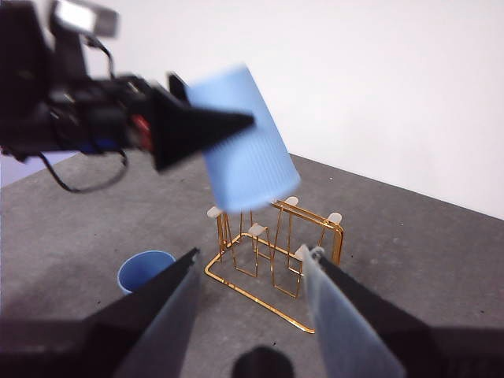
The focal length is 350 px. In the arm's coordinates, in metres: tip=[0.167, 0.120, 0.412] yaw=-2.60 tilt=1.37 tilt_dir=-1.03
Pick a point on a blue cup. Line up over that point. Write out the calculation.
Blue cup: at (243, 146)
Going straight down, the gripper lands: below the image
Error right in the image ≈ -0.011 m
Error up in the image ≈ 0.181 m
Image right, in the arm's axes = (cos(yaw), sin(yaw)) = (cos(-2.60), sin(-2.60)) = (-0.857, -0.516)
Image up, in the arm's axes = (-sin(yaw), cos(yaw)) = (0.516, -0.857)
Move = error right × image right + error up × image up = -0.011 × (-0.857, -0.516) + 0.181 × (0.516, -0.857) = (0.103, -0.149) m
Goal = tip + move = (0.167, 0.120) + (0.103, -0.149) = (0.270, -0.029) m
Distance to move = √(0.103² + (-0.149)²) = 0.181 m
Lined up before moving (within 0.02 m)? 0.181 ≥ 0.02, so no
